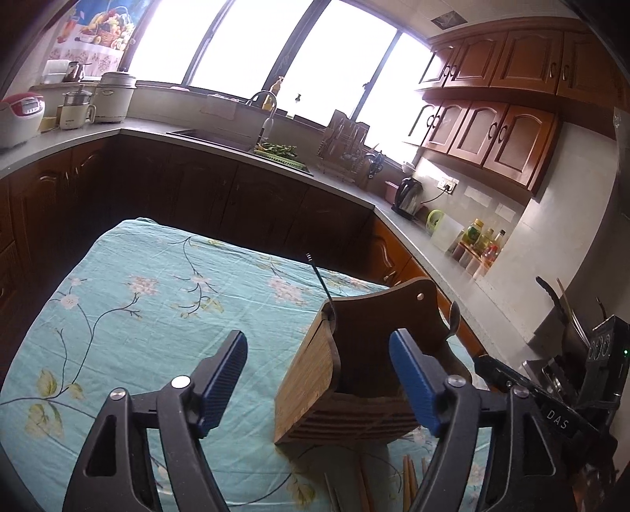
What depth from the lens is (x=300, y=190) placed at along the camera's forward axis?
1.106 metres

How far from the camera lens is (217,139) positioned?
4.108ft

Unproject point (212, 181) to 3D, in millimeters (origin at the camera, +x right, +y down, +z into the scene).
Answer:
(-499, -411, 1001)

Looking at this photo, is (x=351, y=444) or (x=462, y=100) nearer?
(x=351, y=444)

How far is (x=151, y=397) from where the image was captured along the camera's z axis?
6.1 cm

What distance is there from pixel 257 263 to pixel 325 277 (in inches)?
5.35

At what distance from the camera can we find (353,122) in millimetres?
1290

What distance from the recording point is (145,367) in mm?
181

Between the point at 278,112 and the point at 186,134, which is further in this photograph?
the point at 278,112

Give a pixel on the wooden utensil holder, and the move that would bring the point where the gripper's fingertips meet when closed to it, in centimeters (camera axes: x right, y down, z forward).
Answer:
(315, 394), offset (-0.2, 4.5, 1.1)

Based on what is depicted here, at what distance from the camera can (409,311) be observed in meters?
0.173

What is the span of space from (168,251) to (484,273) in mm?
1082

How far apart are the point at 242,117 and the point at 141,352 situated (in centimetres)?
155.1

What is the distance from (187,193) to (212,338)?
1014 millimetres

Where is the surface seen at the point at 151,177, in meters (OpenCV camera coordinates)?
(-0.822, -0.452, 0.911)

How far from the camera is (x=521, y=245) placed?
0.694m

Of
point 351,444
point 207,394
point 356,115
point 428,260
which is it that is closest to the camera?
point 207,394

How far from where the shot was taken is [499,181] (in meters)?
0.882
